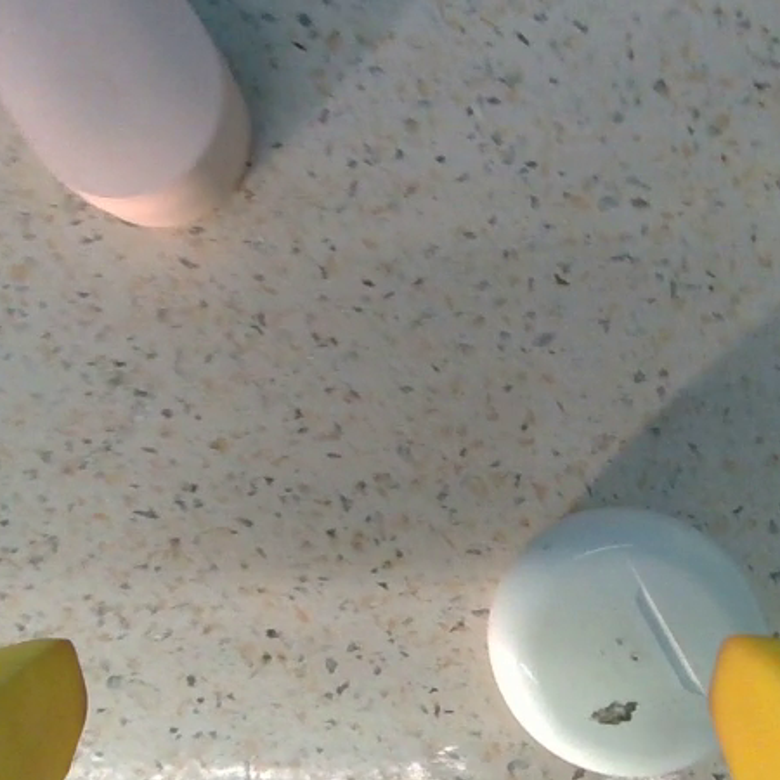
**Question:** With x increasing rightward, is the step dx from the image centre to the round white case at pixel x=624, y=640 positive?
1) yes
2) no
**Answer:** 1

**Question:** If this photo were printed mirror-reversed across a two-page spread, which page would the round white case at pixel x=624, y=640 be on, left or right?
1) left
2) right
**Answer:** 1

